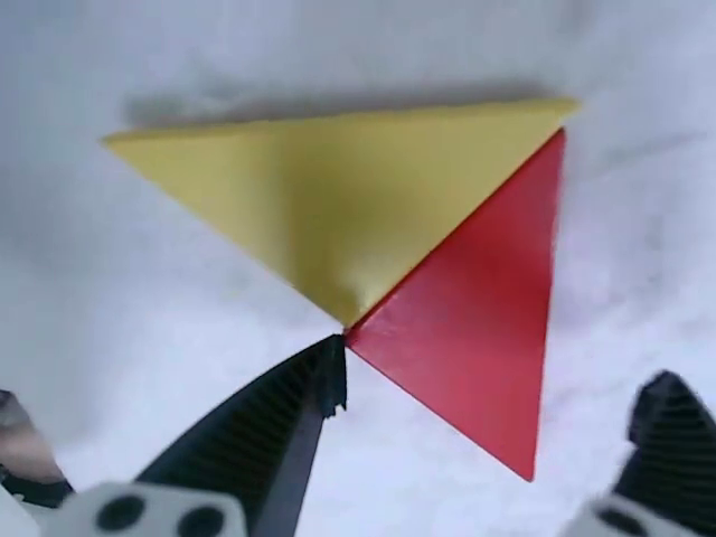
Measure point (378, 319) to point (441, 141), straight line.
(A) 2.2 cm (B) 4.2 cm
B
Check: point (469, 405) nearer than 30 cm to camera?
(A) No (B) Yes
B
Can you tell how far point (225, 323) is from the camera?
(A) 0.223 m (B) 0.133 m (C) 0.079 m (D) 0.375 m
B
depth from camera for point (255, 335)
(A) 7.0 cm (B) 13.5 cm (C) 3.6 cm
B
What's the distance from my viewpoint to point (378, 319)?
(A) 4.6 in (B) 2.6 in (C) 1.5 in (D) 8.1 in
A
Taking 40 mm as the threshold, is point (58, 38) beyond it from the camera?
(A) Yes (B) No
A
